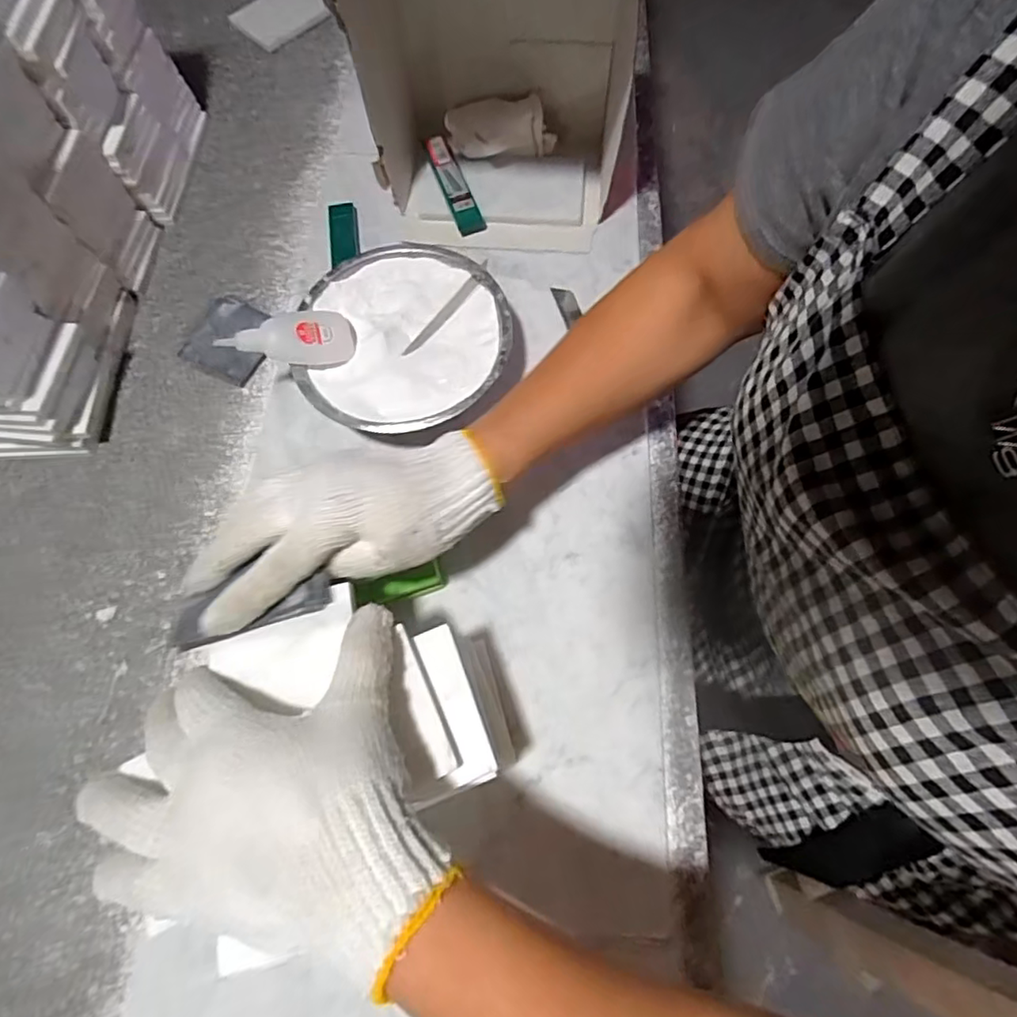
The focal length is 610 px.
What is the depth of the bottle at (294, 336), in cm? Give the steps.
Opposite edges: (215, 339), (356, 339)
Actual size ≈ 10.4 cm
Size in the image = 356 − 215 = 141 px
Distance = focal length × actual size ÷ size in the image = 610 × 10.4 ÷ 141 = 45.0 cm
